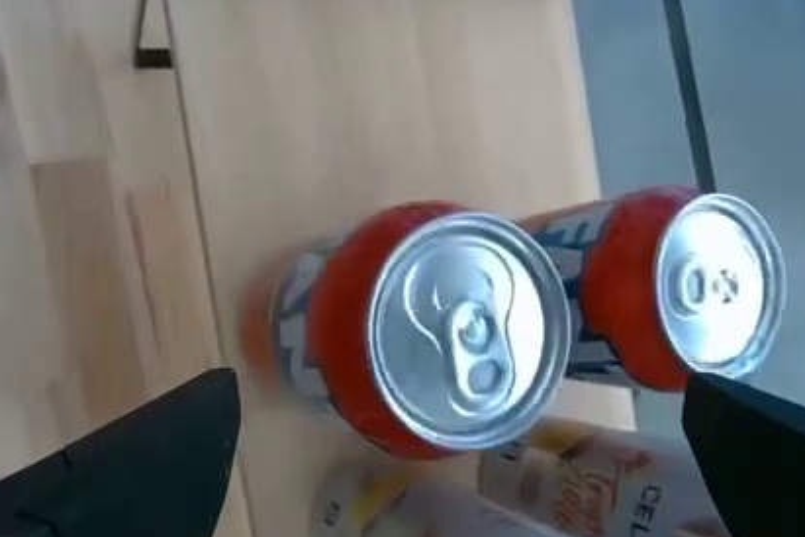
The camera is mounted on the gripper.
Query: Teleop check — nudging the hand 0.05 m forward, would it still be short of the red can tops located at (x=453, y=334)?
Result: No.
